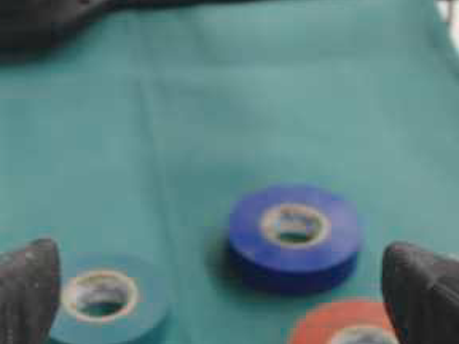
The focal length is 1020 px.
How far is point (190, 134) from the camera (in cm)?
67.1
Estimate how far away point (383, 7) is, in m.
0.81
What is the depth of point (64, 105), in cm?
69.5
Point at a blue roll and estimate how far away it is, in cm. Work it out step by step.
Location: (295, 238)
Edge pixels: (228, 239), (360, 239)
Size in pixels = 360 - 228 = 132 px
Actual size ≈ 7.3 cm
Depth = focal length × actual size / size in pixels = 1020 × 7.3 / 132 = 56.4 cm
